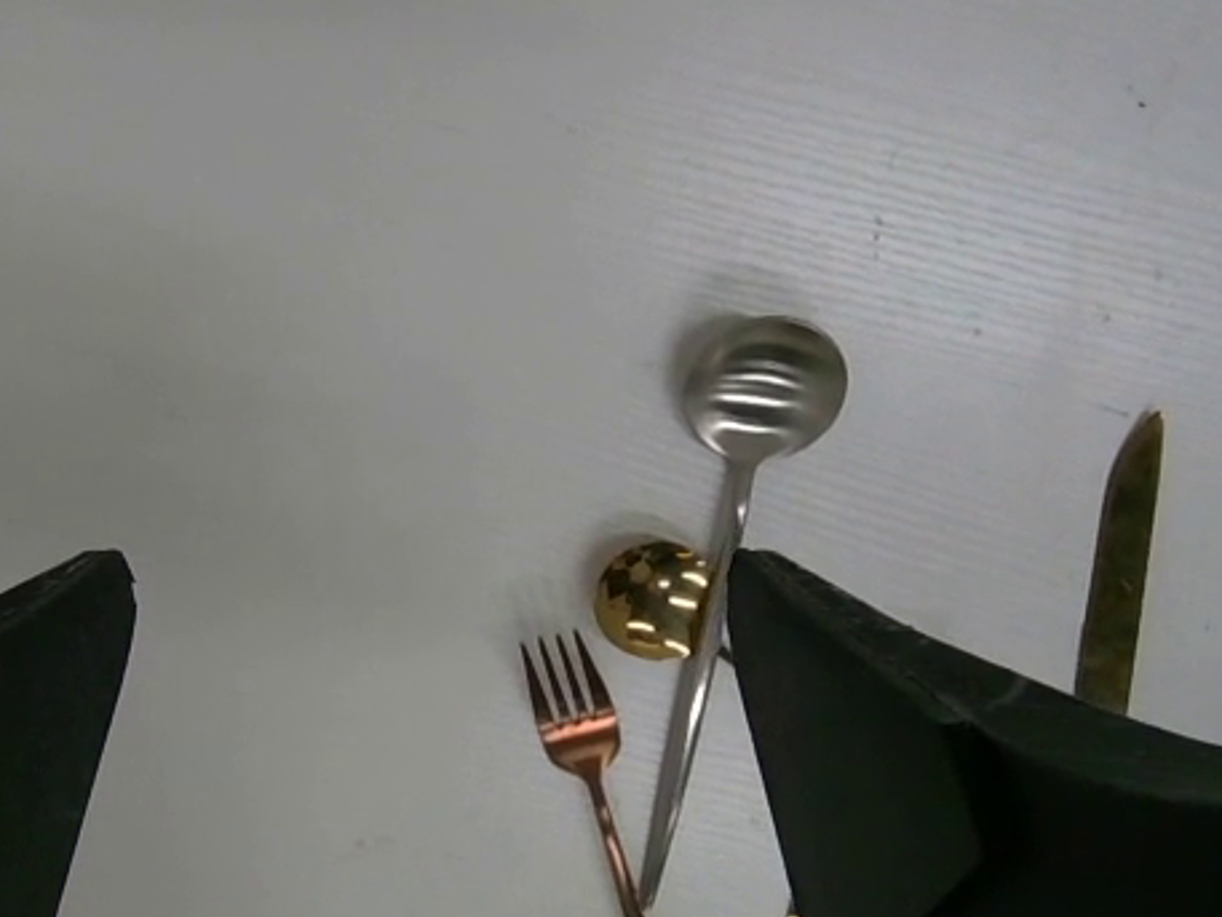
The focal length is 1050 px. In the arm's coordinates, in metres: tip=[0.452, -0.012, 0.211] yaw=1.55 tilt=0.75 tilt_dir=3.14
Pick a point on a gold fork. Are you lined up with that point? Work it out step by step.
Gold fork: pixel (576, 717)
Spot straight below the gripper: (459, 427)
Gap right in the image ≈ 0.038 m
Gap up in the image ≈ -0.099 m
Image right, in the arm's axes = (cos(yaw), sin(yaw)) = (cos(1.55), sin(1.55)) = (0.021, 1.000)
Image up, in the arm's axes = (-sin(yaw), cos(yaw)) = (-1.000, 0.021)
Move = gap right × image right + gap up × image up = 0.038 × (0.021, 1.000) + (-0.099) × (-1.000, 0.021) = (0.100, 0.036) m
Target = tip + move = (0.452, -0.012) + (0.100, 0.036) = (0.552, 0.024) m
Distance to move = √(0.100² + 0.036²) = 0.106 m
Lined up (within 0.02 m)? 0.106 ≥ 0.02, so no
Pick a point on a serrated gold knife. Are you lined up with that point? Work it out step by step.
Serrated gold knife: pixel (1135, 477)
Spot straight below the gripper: (459, 427)
Gap right in the image ≈ 0.217 m
Gap up in the image ≈ -0.018 m
Image right, in the arm's axes = (cos(yaw), sin(yaw)) = (cos(1.55), sin(1.55)) = (0.021, 1.000)
Image up, in the arm's axes = (-sin(yaw), cos(yaw)) = (-1.000, 0.021)
Move = gap right × image right + gap up × image up = 0.217 × (0.021, 1.000) + (-0.018) × (-1.000, 0.021) = (0.023, 0.217) m
Target = tip + move = (0.452, -0.012) + (0.023, 0.217) = (0.475, 0.205) m
Distance to move = √(0.023² + 0.217²) = 0.218 m
Lined up (within 0.02 m)? 0.218 ≥ 0.02, so no
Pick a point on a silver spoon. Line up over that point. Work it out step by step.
Silver spoon: pixel (766, 388)
Spot straight below the gripper: (459, 427)
Gap right in the image ≈ 0.092 m
Gap up in the image ≈ 0.013 m
Image right, in the arm's axes = (cos(yaw), sin(yaw)) = (cos(1.55), sin(1.55)) = (0.021, 1.000)
Image up, in the arm's axes = (-sin(yaw), cos(yaw)) = (-1.000, 0.021)
Move = gap right × image right + gap up × image up = 0.092 × (0.021, 1.000) + 0.013 × (-1.000, 0.021) = (-0.011, 0.092) m
Target = tip + move = (0.452, -0.012) + (-0.011, 0.092) = (0.441, 0.080) m
Distance to move = √((-0.011)² + 0.092²) = 0.093 m
Lined up before moving (within 0.02 m)? 0.093 ≥ 0.02, so no
